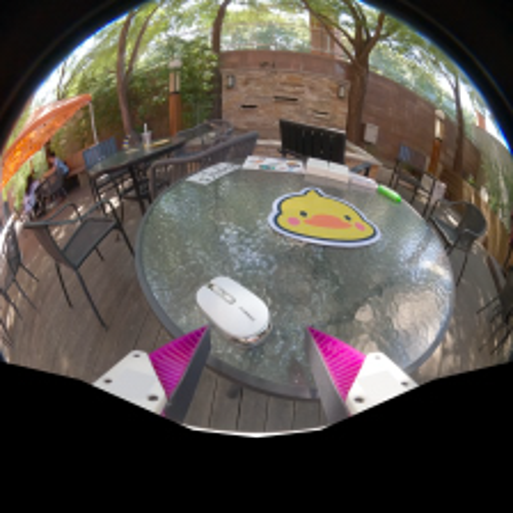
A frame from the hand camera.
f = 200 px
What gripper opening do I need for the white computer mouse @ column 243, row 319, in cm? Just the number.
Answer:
5.4
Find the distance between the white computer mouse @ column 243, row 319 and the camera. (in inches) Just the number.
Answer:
8.3
